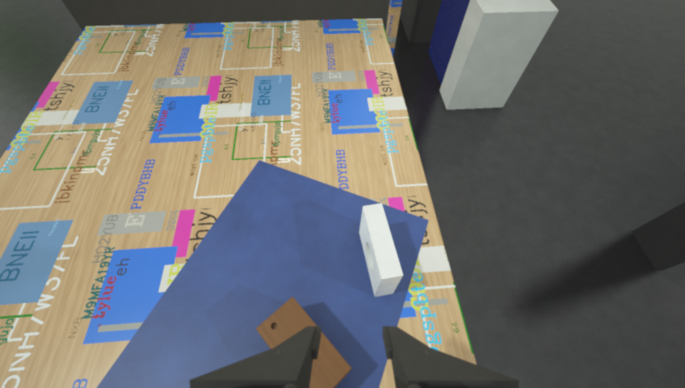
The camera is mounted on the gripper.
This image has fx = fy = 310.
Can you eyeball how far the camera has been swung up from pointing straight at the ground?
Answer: 33 deg
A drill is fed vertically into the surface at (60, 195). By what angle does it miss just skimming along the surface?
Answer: 90 deg
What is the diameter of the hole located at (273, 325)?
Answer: 0.006 m
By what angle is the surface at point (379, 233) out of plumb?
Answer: 90 deg
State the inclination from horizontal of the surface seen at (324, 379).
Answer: 0 deg
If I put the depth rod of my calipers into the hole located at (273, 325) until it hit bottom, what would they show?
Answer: 0.004 m
